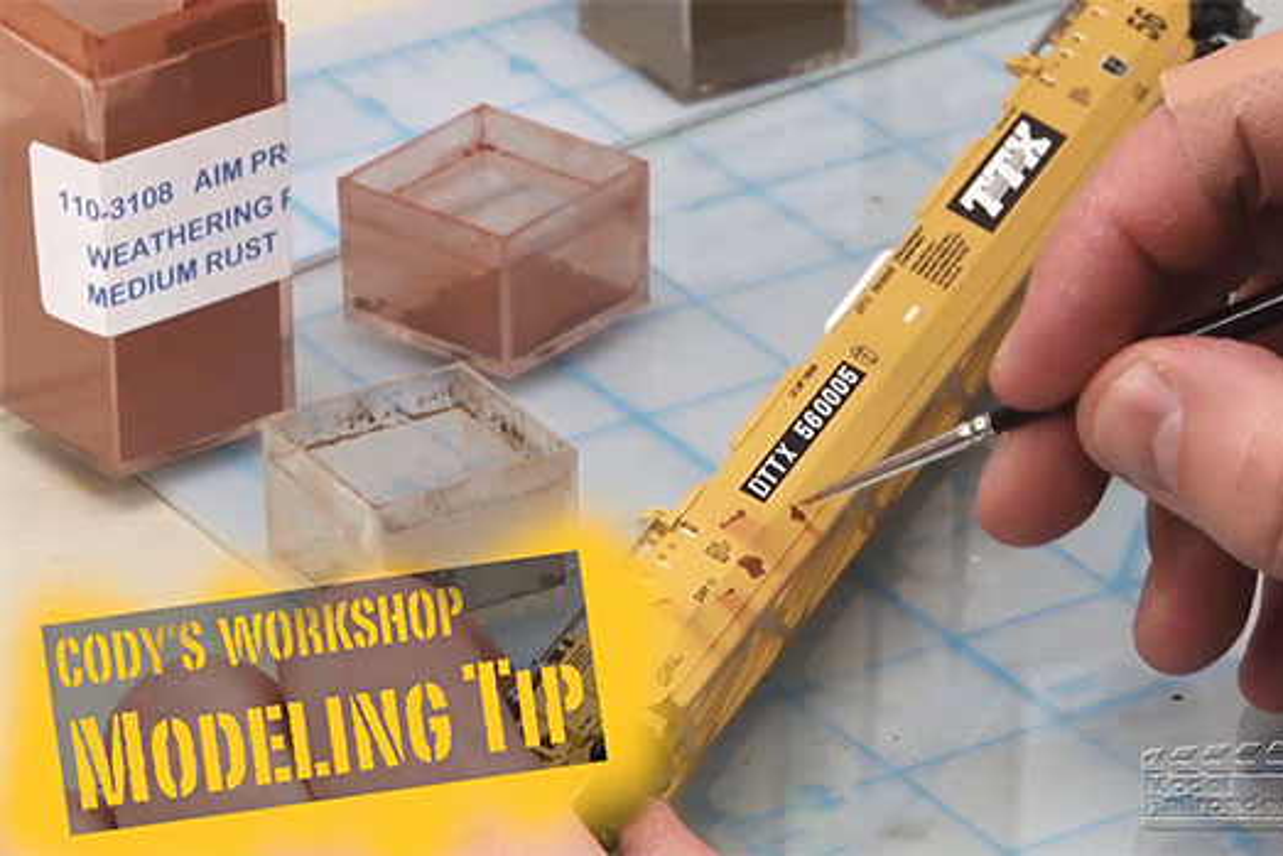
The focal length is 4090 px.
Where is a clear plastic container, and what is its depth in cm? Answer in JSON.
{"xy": [410, 477], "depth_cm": 46.5}
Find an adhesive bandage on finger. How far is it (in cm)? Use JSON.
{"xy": [1259, 123], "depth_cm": 43.6}
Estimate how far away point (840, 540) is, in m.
0.47
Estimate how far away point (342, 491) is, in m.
0.46
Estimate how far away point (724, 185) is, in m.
0.55
